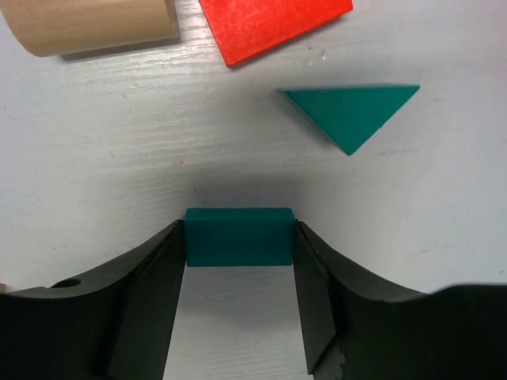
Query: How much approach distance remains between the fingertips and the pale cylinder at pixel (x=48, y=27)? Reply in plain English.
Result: The axial distance from the jaws to the pale cylinder at pixel (x=48, y=27) is 0.021 m.
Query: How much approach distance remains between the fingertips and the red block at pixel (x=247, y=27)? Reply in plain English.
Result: The axial distance from the jaws to the red block at pixel (x=247, y=27) is 0.034 m.
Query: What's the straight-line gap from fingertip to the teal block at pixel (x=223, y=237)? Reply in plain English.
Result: Measured from the fingertips, the teal block at pixel (x=223, y=237) is 0.014 m away.
